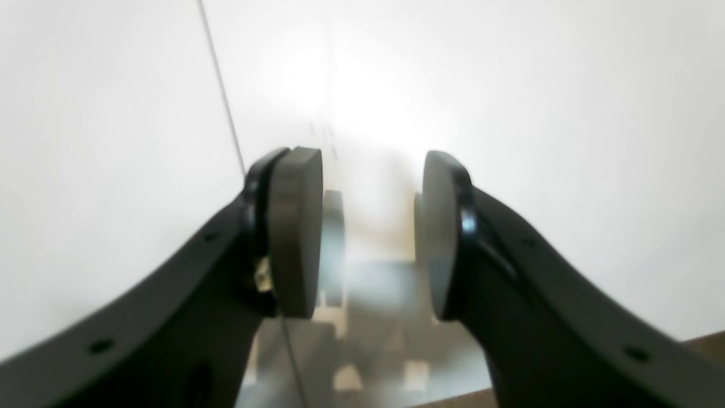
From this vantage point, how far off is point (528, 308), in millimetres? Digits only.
67
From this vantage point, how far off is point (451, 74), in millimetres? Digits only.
155
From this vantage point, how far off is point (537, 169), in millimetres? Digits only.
162
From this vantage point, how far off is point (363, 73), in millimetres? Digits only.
153
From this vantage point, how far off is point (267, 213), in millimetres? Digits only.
89
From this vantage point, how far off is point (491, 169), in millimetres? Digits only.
160
